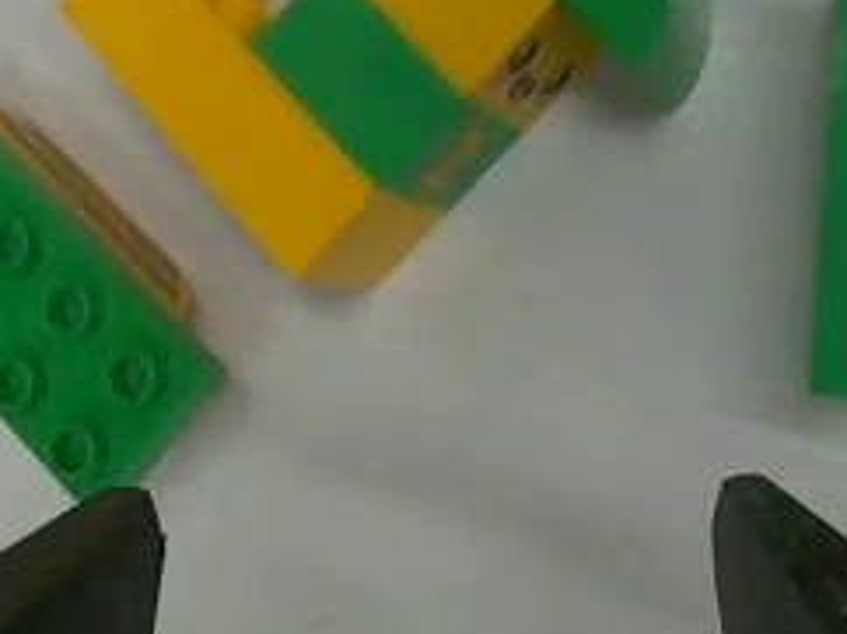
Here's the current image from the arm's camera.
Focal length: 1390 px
Slicing the image top to bottom at a point between the studded green brick seen at (341, 57) and the green lego seen at (92, 373), would the studded green brick seen at (341, 57) be in the right or left half?
=> Right
Which side of the green lego seen at (92, 373), right or left as the camera sees it, would you poke so that it slides farther from the studded green brick seen at (341, 57)?
=> Right
If the photo were flipped upside down, which of the green lego seen at (92, 373) or the studded green brick seen at (341, 57) would end up nearer the bottom edge?
=> The studded green brick
